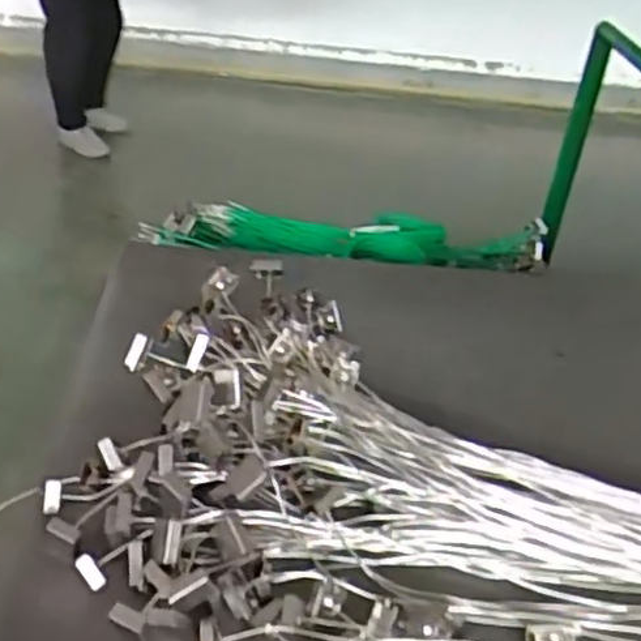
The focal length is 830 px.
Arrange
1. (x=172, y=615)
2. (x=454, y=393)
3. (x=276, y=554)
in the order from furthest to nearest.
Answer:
(x=454, y=393) → (x=276, y=554) → (x=172, y=615)

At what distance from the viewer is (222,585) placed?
61.4 cm

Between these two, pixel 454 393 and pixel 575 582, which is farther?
pixel 454 393

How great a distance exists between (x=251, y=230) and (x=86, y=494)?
1001 mm

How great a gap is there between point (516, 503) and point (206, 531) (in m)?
0.26

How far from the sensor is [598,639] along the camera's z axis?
0.63m

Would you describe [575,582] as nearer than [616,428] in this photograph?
Yes

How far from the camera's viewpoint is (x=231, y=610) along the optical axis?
0.61 metres

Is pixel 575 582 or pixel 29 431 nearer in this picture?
pixel 575 582

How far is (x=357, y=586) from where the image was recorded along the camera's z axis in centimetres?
62.0

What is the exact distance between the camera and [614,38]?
1.66 meters

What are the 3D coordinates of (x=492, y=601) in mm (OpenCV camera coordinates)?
(134, 219, 653)

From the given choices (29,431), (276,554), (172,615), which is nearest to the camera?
(172,615)

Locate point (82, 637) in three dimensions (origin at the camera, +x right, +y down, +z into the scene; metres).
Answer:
(-0.175, 0.233, 0.602)

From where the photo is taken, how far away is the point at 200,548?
2.161 feet

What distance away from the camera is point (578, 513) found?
69.7 cm

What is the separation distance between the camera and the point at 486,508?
69.4 cm

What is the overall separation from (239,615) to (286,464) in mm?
131

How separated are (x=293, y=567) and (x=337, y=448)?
0.12 meters

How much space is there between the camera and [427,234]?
1.65m

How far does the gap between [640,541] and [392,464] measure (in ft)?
0.68

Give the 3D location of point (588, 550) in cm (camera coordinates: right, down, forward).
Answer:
(21.5, 18.5, 68.0)

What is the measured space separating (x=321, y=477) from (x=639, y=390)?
478mm
